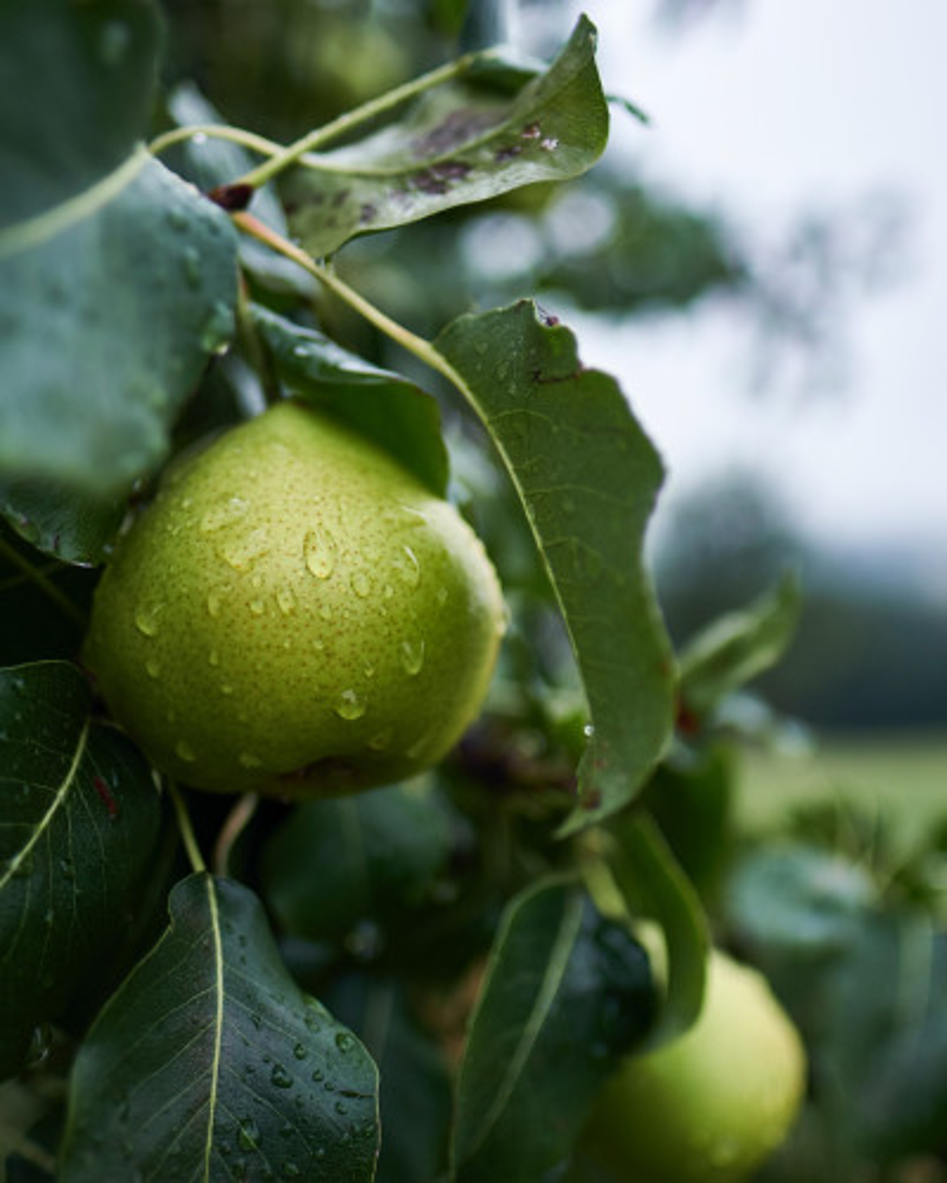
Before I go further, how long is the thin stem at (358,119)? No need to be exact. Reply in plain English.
It's about 5 cm long.

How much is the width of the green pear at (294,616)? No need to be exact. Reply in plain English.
Probably around 6 cm.

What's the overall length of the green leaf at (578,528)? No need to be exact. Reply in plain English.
Somewhere around 7 cm.

